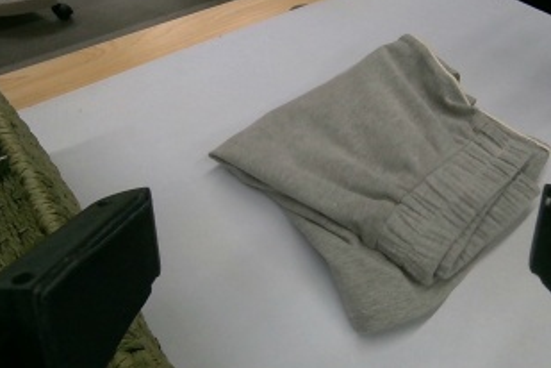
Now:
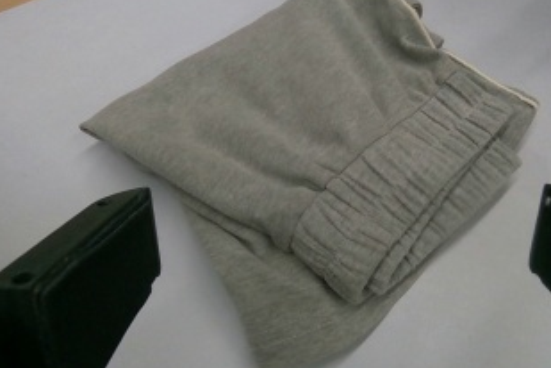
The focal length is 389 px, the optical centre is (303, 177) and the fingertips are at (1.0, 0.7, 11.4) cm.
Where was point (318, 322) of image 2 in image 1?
[402, 295]
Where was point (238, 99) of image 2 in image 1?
[323, 138]
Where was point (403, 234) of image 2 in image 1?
[459, 236]
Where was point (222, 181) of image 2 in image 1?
[327, 194]
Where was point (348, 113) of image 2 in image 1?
[411, 150]
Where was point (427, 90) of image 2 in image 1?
[467, 136]
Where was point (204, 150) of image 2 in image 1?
[307, 173]
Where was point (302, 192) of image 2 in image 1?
[385, 203]
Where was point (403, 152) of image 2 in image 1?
[455, 178]
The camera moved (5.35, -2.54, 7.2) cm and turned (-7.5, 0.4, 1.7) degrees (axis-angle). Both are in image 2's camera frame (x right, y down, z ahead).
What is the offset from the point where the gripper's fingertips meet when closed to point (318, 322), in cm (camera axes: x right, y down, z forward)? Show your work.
Match in image 1: (402, 295)
Lens distortion: small
Without the rotation = (402, 295) rotated by (7.5, -0.4, -1.7) degrees = (399, 238)
Disparity in y = 238 - 322 = -84 px
Pixels from centre = 238 - 177 = 61 px
Depth = (focal length × move down - pixels from centre × move ahead) / disparity = (389 × (-2.54) - 61 × 7.2) / (-84) = (-988.06 - 439.2) / (-84) = -1427.26 / (-84) = 17.0 cm
Right of the camera = (x - centre x) × depth / focal length = (318 - 303) × 17.0 / 389 = 0.7 cm
Down from the camera = (y - centre y) × depth / focal length = (322 - 177) × 17.0 / 389 = 6.3 cm
From the fingertips = (right, down, depth) - fingertips = (0.7, 6.3, 17.0) - (1.0, 0.7, 11.4) = (-0.3, 5.6, 5.6) cm
Between the fingers? no
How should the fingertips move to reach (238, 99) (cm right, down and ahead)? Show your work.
Match in image 1: (323, 138)
Lens distortion: small
Without the rotation = (323, 138) rotated by (7.5, -0.4, -1.7) degrees = (319, 85)
Disparity in x = 319 - 238 = 81 px
Pixels from centre = 319 - 303 = 16 px
Depth = (focal length × move right - pixels from centre × move ahead) / disparity = (389 × 5.35 - 16 × 7.2) / 81 = (2081.15 - 115.2) / 81 = 1965.95 / 81 = 24.3 cm
Right of the camera = (x - centre x) × depth / focal length = (238 - 303) × 24.3 / 389 = -4.1 cm
Down from the camera = (y - centre y) × depth / focal length = (99 - 177) × 24.3 / 389 = -4.9 cm
From the fingertips = (right, down, depth) - fingertips = (-4.1, -4.9, 24.3) - (1.0, 0.7, 11.4) = (-5.1, -5.6, 12.9) cm
Between the fingers? no
